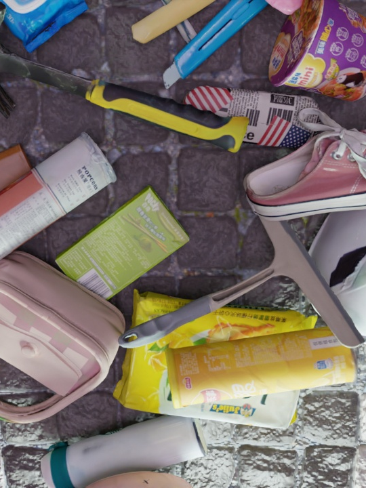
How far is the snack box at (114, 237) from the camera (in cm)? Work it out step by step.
Opposite edges: (77, 282), (169, 210)
Actual size across the line of sight ≈ 15.0 cm
Apparent size = √((169 - 77)² + (282 - 210)²) = 117 px
Focal length ≈ 620 px
Distance from the camera = focal length × actual size / apparent size = 620 × 15.0 / 117 = 79.5 cm
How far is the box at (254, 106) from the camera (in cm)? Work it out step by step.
Opposite edges: (187, 93), (317, 107)
Actual size across the line of sight ≈ 15.7 cm
Apparent size = √((317 - 187)² + (107 - 93)²) = 131 px
Distance from the camera = focal length × actual size / apparent size = 620 × 15.7 / 131 = 74.3 cm
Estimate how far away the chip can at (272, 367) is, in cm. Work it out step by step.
Opposite edges: (169, 381), (353, 353)
Actual size across the line of sight ≈ 21.9 cm
Apparent size = √((353 - 169)² + (381 - 353)²) = 186 px
Distance from the camera = focal length × actual size / apparent size = 620 × 21.9 / 186 = 73.0 cm
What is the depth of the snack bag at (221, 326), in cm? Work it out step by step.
Opposite edges: (122, 368), (299, 391)
Actual size across the line of sight ≈ 23.0 cm
Apparent size = √((299 - 122)² + (391 - 368)²) = 178 px
Distance from the camera = focal length × actual size / apparent size = 620 × 23.0 / 178 = 80.1 cm
